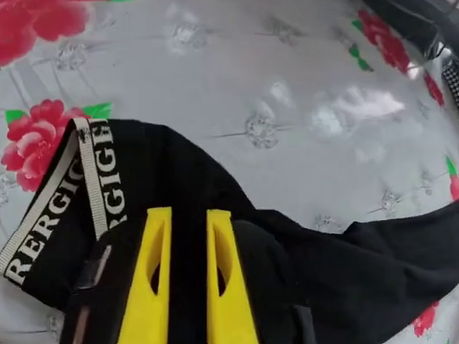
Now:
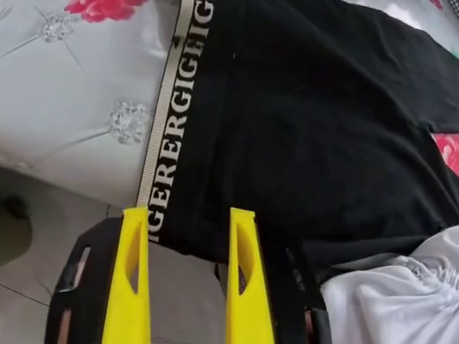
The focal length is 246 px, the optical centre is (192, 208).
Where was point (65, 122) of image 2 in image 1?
[5, 312]
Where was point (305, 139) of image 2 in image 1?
hidden
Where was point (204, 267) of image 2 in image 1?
hidden
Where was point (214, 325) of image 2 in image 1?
out of view
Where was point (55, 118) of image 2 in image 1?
out of view
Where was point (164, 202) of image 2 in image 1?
out of view
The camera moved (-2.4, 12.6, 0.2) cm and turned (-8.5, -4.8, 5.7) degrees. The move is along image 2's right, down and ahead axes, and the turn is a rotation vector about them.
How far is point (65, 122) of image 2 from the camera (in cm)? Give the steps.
Match in image 1: (5, 312)
Lens distortion: too large to triangulate
Depth ≈ 15.6 cm
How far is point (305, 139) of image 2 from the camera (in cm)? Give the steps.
Match in image 1: hidden, so can't triangulate
Depth ≈ 17.5 cm
